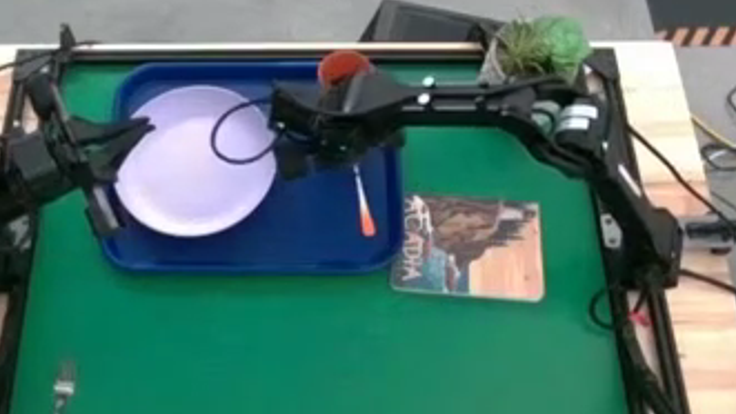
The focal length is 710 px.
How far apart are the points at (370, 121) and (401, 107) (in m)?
0.04
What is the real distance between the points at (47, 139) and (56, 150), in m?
0.01
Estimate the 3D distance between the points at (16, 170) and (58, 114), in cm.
7.3
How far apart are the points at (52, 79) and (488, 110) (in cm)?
46.5
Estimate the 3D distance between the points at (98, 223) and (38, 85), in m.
0.16
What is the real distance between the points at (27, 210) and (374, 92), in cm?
39.9
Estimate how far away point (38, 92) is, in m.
0.73
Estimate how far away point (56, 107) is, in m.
0.76
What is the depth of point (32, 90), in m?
0.73
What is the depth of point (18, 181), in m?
0.73
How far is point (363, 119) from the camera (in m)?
0.81
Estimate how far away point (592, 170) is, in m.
0.74
